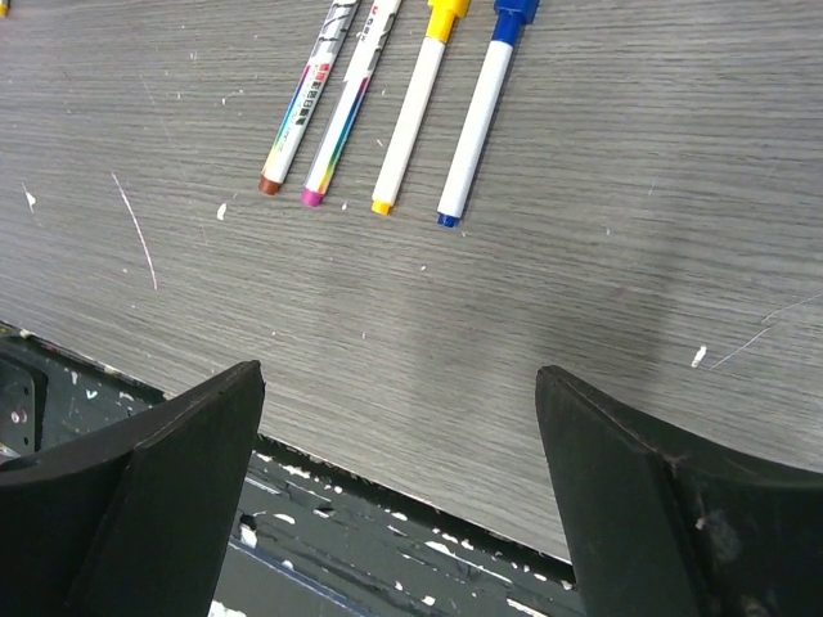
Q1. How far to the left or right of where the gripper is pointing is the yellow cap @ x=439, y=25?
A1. About 1.6 cm to the right.

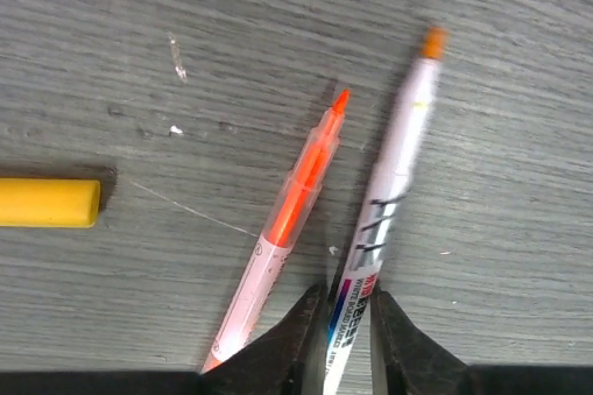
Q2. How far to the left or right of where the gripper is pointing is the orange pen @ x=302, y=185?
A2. About 1.1 cm to the left.

